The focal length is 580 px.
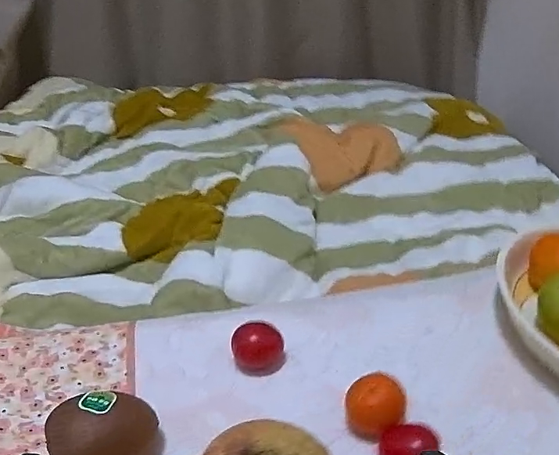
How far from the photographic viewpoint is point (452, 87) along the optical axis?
1.519m

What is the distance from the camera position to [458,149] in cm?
106.4

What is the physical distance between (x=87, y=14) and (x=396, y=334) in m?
1.206

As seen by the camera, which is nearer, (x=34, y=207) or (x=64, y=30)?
(x=34, y=207)

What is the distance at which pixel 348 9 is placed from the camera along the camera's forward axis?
4.801ft

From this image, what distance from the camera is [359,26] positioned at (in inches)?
59.60

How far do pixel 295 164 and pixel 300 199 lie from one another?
7.2cm

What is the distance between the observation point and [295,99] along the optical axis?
127.8cm

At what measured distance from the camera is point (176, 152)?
1.021 metres

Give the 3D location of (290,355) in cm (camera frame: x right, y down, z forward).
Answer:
(0.8, 8.3, 37.8)

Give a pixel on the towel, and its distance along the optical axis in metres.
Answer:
[506,408], 0.341 metres

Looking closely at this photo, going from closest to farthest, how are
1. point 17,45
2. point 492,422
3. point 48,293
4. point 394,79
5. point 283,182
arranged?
point 492,422 < point 48,293 < point 283,182 < point 17,45 < point 394,79

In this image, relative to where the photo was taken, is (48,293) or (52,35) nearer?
(48,293)

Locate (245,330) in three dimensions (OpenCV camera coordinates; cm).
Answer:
(-2.1, 6.4, 36.4)

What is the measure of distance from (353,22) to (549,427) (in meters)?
1.348

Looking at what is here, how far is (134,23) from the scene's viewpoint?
1.372m

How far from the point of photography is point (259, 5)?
1389 mm

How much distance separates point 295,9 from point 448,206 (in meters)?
0.772
